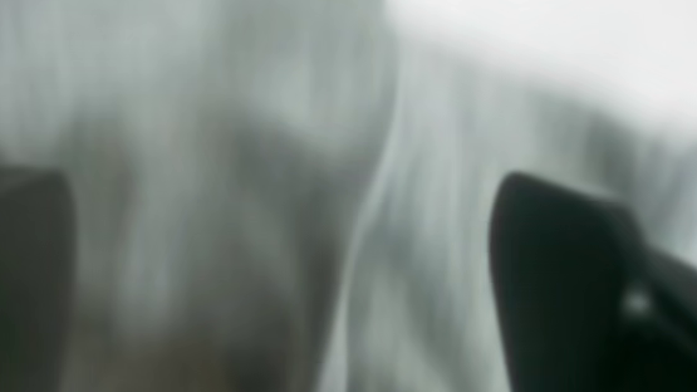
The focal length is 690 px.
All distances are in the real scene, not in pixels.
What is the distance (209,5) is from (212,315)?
0.266 ft

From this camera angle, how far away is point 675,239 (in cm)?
20.5

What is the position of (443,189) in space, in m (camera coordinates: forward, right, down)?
(0.190, 0.025, -0.001)

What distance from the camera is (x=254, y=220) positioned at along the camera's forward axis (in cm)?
17.9

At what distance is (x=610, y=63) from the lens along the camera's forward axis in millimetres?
207

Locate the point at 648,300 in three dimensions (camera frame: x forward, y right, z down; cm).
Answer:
(7.7, 3.2, 1.2)

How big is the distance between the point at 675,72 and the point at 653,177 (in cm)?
3.2

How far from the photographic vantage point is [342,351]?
7.01 inches

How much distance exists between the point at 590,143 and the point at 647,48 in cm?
3.3

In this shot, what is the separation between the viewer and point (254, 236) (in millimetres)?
178

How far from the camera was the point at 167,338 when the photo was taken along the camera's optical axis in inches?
6.79

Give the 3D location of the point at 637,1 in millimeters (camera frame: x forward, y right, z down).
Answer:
(210, 81, -54)

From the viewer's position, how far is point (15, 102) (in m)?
0.17

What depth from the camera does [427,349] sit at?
0.18 metres

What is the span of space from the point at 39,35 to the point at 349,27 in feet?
0.26

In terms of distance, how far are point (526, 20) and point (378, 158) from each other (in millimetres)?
59

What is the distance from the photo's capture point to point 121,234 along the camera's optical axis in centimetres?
17.3
